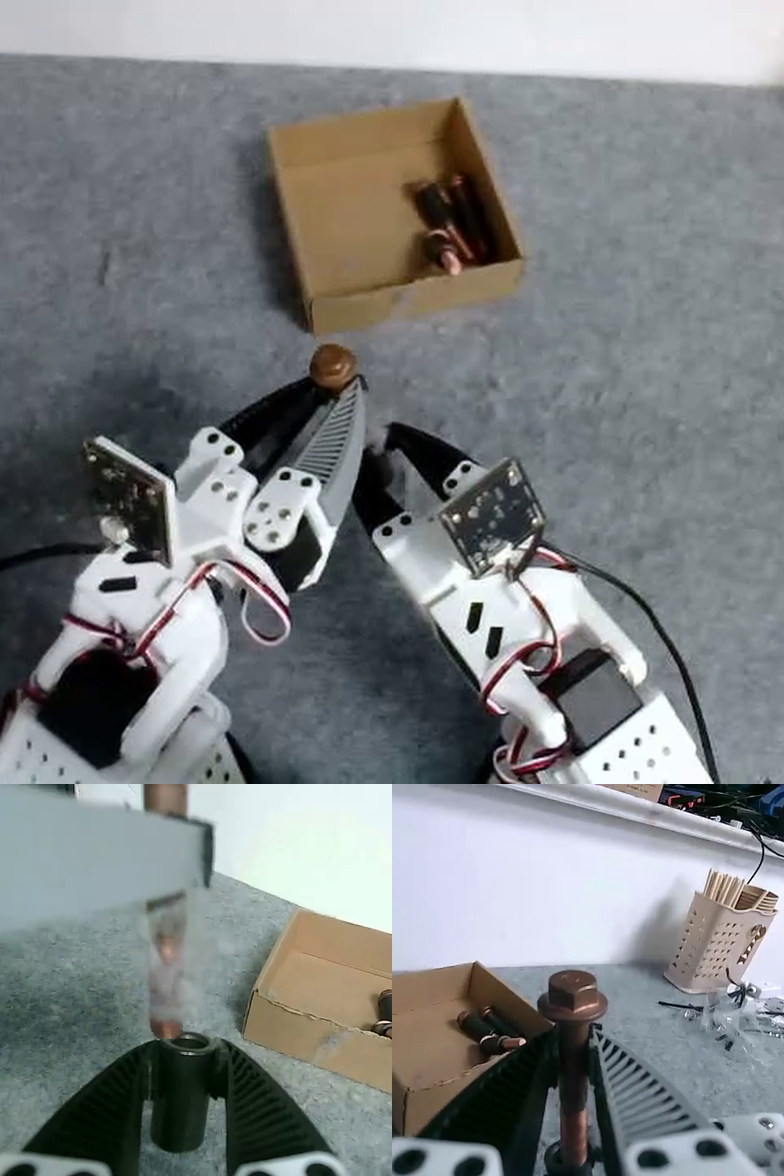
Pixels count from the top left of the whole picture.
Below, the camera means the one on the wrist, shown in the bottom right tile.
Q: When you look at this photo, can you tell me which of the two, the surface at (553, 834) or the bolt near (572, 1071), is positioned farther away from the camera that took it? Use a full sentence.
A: Comparing the surface at (553, 834) with the bolt near (572, 1071), the object at greater depth is the surface at (553, 834).
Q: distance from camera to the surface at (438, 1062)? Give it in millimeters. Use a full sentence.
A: Looking through the camera, the surface at (438, 1062) is about 341mm away.
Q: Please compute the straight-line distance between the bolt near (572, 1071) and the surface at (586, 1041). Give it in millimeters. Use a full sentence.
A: The segment joining the bolt near (572, 1071) and the surface at (586, 1041) has a length of 12mm.
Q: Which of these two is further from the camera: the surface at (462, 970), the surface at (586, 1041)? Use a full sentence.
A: Seen from the camera, of the surface at (462, 970) and the surface at (586, 1041) the further one is the surface at (462, 970).
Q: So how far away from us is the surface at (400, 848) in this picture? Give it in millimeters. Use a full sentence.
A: Looking through the camera, the surface at (400, 848) is about 405mm away.
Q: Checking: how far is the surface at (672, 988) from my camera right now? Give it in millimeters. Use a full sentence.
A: From the lens, the surface at (672, 988) is about 633mm away.
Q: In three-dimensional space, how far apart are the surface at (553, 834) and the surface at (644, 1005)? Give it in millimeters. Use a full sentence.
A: The straight-line distance between the surface at (553, 834) and the surface at (644, 1005) is 272mm.
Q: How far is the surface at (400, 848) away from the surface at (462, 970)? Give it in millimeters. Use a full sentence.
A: From the surface at (400, 848) to the surface at (462, 970) it is 149mm.
